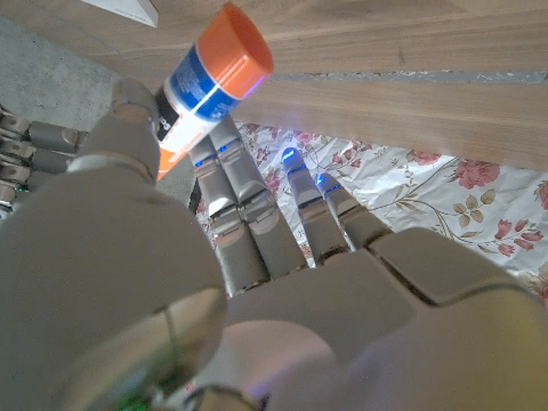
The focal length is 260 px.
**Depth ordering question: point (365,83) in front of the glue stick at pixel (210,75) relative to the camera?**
no

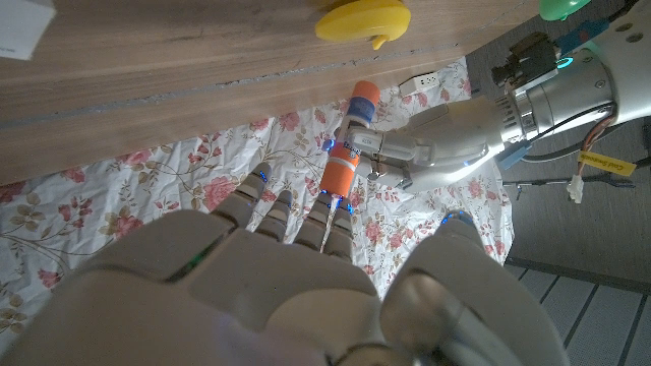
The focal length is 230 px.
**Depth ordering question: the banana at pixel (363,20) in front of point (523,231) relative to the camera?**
yes

